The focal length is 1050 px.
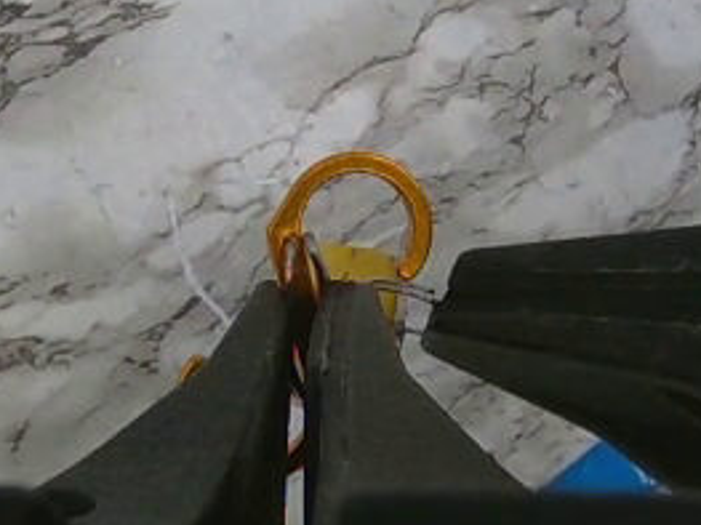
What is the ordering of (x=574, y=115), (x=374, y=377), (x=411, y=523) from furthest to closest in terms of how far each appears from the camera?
1. (x=574, y=115)
2. (x=374, y=377)
3. (x=411, y=523)

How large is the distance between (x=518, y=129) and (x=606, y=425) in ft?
0.551

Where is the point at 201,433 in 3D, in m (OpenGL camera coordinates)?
(-0.013, -0.014, -0.091)

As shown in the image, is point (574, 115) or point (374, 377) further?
point (574, 115)

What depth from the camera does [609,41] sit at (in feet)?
1.033

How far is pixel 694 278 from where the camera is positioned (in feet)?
0.408

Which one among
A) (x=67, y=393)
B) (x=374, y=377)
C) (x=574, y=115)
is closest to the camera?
(x=374, y=377)

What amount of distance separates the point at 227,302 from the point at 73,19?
0.271 feet

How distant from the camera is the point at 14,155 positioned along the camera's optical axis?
0.847ft

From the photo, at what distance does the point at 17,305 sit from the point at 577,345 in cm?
16.7

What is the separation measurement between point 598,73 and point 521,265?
0.189 metres

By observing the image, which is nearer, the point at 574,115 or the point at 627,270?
the point at 627,270

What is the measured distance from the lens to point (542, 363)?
0.451ft

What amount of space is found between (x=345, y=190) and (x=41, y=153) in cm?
8.0

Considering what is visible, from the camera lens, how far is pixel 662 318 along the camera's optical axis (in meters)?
0.127

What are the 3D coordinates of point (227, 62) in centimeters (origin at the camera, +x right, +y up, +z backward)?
(-3.3, 5.3, -27.7)

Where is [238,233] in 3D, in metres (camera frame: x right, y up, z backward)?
(-0.029, 0.008, -0.275)

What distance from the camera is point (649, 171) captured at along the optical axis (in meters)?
0.317

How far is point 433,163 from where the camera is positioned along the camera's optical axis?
294 millimetres

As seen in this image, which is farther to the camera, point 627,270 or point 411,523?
point 627,270

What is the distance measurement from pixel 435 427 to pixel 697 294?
0.048 m

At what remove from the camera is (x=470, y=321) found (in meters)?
0.143

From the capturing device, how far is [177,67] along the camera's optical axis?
0.272m
